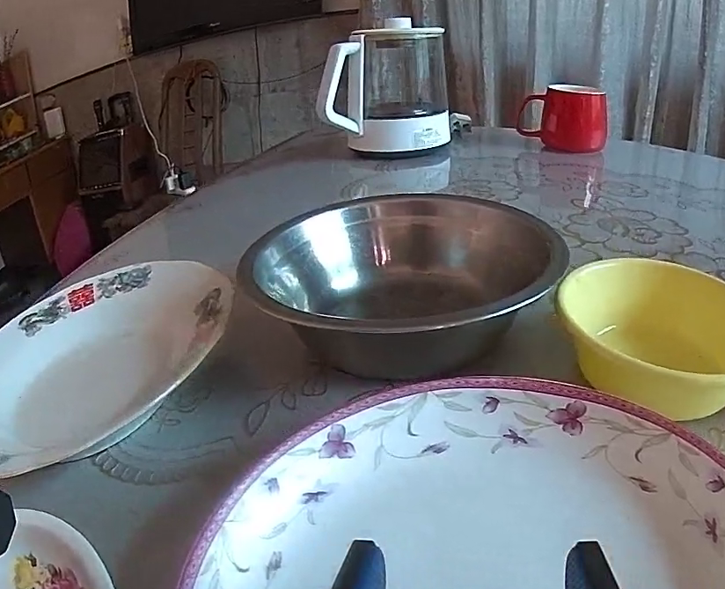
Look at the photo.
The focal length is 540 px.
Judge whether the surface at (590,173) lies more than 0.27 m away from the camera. Yep
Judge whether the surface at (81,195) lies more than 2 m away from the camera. Yep
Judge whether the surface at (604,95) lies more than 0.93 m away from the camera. Nope
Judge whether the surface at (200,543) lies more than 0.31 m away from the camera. Nope
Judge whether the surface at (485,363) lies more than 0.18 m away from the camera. Yep
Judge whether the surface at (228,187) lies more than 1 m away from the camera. Nope
